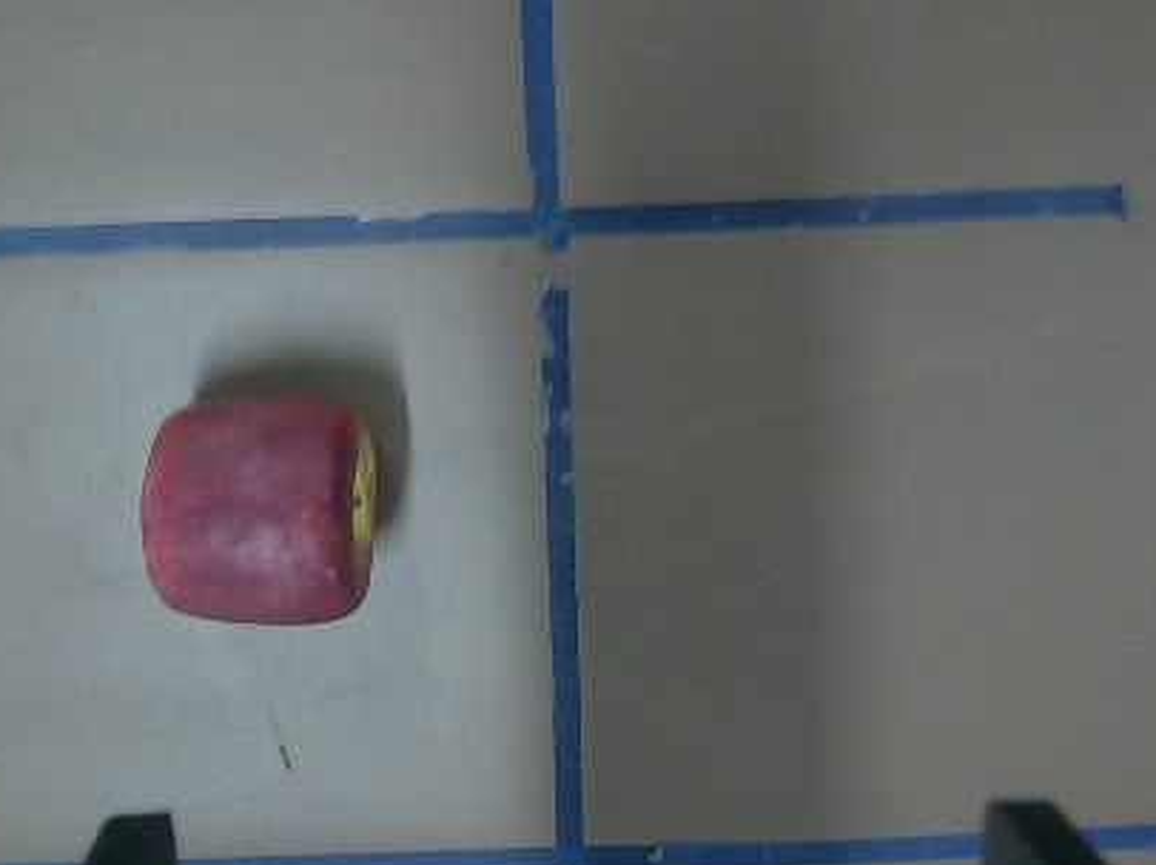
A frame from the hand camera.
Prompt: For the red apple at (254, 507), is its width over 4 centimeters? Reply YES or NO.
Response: YES

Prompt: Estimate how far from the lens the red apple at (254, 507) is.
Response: 39.8 centimeters or so.

